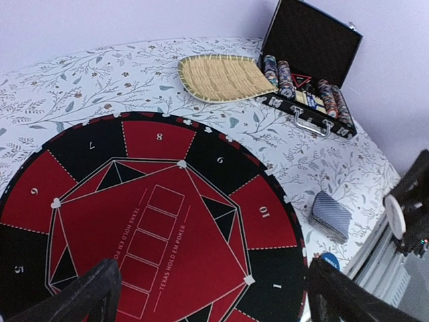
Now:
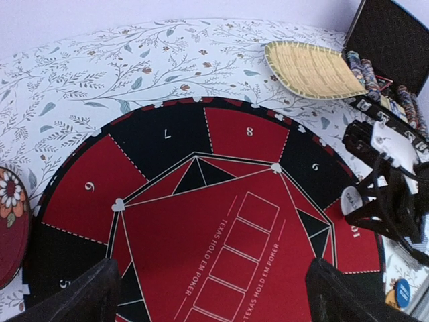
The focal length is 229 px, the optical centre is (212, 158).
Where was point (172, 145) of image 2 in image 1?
[96, 153]
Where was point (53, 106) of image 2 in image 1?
[5, 131]
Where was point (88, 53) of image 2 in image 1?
[31, 83]
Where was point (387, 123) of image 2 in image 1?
[300, 115]
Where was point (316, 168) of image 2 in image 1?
[220, 161]
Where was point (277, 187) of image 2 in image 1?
[182, 179]
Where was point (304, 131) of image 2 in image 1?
[211, 131]
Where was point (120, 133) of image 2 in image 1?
[56, 148]
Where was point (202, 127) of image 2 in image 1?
[119, 137]
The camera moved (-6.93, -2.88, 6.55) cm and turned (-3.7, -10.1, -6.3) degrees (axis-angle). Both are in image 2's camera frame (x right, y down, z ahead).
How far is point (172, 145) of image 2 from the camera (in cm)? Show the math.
Same point in image 1: (96, 153)
Lens distortion: too large to triangulate
Estimated depth ≈ 28.6 cm
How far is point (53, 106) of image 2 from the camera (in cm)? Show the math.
Same point in image 1: (5, 131)
Lens distortion: too large to triangulate
Estimated depth ≈ 28.3 cm
